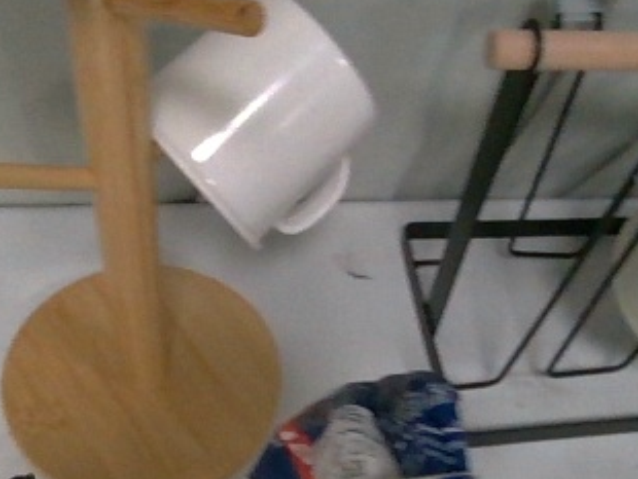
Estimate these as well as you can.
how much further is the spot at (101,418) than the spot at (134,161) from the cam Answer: 0.090 m
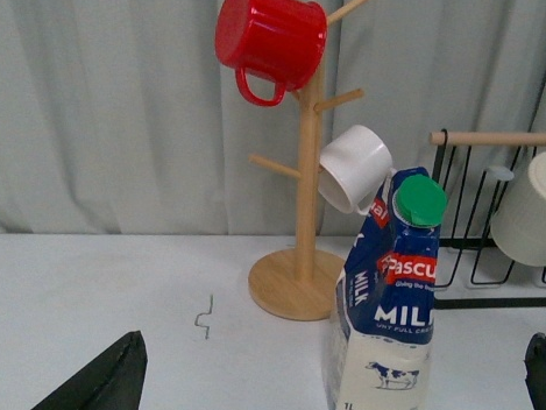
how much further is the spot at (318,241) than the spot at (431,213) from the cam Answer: 0.343 m
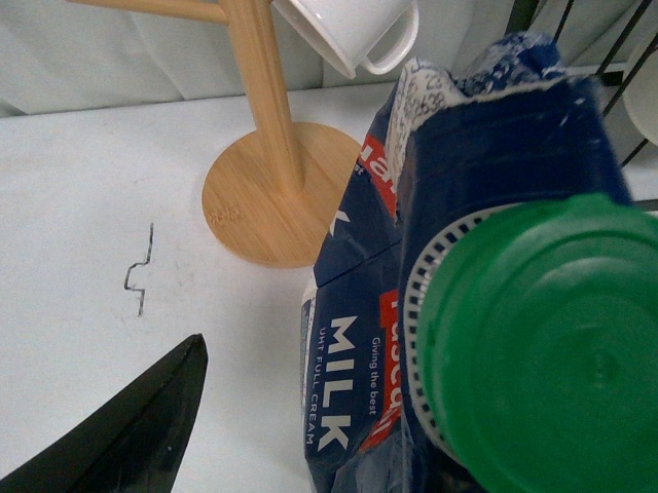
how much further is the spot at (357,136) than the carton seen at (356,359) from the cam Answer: 0.208 m
